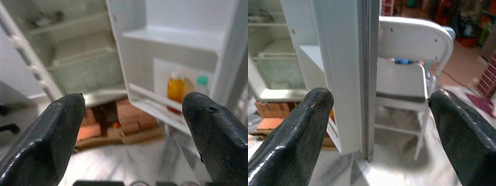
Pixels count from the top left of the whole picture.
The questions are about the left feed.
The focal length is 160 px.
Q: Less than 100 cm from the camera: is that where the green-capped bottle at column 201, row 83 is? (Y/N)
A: Y
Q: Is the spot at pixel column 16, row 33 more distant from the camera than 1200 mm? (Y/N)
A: N
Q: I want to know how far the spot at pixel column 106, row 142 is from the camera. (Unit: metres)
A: 0.917 m
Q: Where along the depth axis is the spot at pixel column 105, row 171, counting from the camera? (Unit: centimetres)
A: 81.6 cm
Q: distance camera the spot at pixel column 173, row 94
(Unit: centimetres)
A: 56.7 cm
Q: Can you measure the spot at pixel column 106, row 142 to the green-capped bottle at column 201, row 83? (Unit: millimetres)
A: 645 mm
